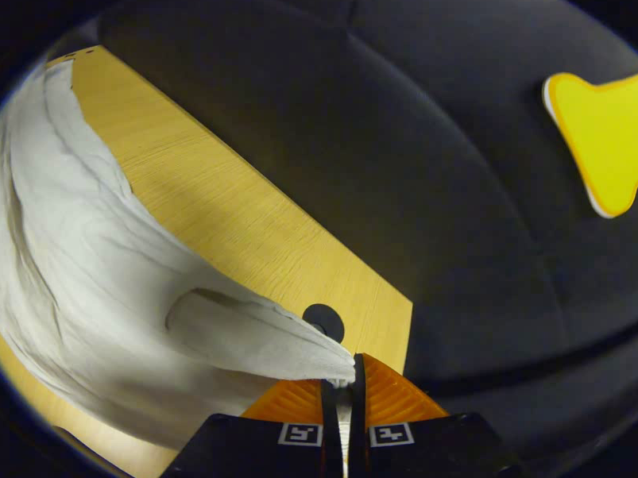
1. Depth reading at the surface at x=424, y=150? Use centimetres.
21
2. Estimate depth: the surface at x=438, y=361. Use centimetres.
41
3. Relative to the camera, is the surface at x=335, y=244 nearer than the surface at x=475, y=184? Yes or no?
no
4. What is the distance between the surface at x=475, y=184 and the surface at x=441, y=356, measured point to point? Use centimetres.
39
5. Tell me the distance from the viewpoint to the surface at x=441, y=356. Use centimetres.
41
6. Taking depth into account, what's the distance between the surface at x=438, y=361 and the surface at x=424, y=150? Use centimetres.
44
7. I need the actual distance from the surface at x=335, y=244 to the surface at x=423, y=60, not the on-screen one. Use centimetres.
30
